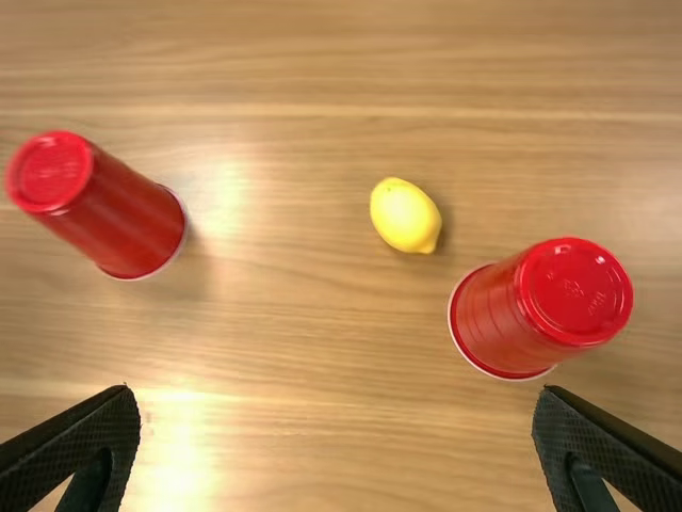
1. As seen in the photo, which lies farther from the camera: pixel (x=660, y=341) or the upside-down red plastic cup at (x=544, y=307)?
Pixel (x=660, y=341).
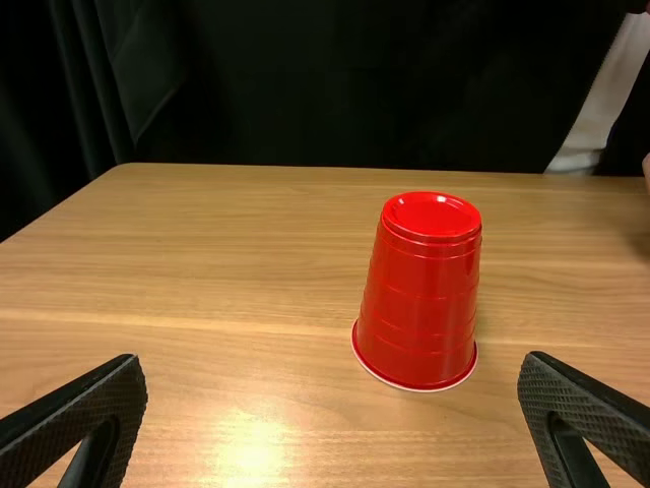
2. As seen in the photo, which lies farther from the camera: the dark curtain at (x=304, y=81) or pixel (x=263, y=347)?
The dark curtain at (x=304, y=81).
